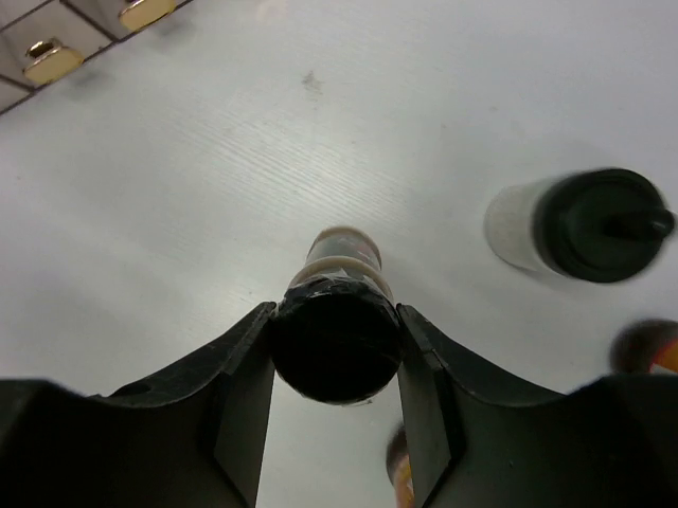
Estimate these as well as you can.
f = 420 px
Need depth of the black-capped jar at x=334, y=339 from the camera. 12.3 cm
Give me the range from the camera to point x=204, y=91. 32.5 cm
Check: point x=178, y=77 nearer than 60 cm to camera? yes
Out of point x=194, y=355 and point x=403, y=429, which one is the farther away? point x=403, y=429
